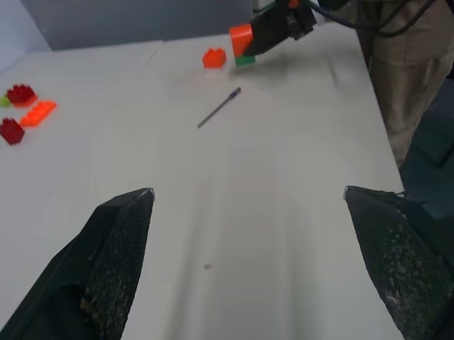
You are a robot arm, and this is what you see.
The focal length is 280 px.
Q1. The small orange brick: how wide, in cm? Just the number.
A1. 4.3

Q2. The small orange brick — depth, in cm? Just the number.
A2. 48.1

